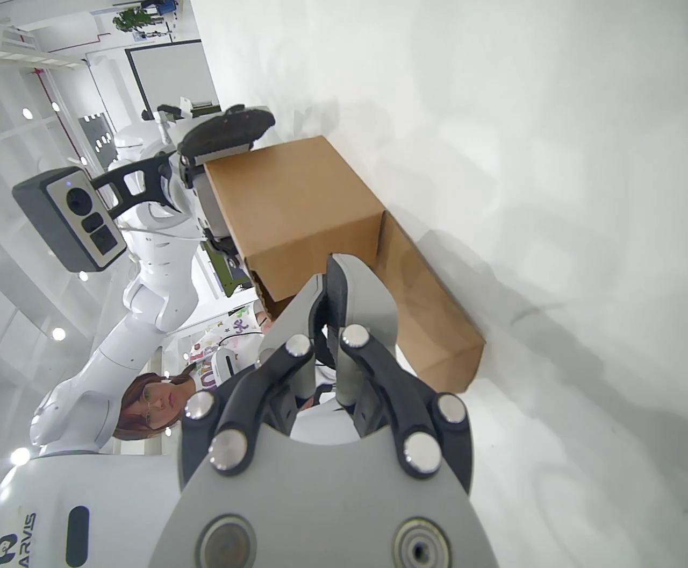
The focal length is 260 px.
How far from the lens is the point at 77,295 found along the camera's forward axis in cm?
481.8

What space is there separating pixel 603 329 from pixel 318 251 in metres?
0.12

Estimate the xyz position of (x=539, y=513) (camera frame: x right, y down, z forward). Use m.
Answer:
(0.097, 0.117, 0.108)

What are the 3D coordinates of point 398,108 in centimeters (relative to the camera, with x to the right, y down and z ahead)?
(2.4, -6.4, 10.0)

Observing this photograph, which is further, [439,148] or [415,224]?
[415,224]

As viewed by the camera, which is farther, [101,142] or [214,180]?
[101,142]

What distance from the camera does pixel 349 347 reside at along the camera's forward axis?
0.08m

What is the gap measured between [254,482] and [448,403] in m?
0.05

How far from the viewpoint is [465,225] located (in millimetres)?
92

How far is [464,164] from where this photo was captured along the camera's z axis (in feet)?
0.27

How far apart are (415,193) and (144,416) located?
974mm

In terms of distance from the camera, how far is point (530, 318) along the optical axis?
0.266 feet

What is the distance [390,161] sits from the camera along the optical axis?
4.61 inches

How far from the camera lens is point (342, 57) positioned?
11.8 cm

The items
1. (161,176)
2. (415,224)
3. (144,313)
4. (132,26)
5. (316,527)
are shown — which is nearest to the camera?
(316,527)

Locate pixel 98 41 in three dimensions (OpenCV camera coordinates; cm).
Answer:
(-463.4, -441.5, 438.1)

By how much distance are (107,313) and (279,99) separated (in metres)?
7.27

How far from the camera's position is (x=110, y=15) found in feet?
13.14

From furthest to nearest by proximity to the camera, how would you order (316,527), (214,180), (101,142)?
(101,142) > (214,180) > (316,527)

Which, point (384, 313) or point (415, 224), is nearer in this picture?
point (384, 313)

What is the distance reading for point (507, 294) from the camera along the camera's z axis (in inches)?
3.39

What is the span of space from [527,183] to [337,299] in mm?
73

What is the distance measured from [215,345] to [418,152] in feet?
3.38
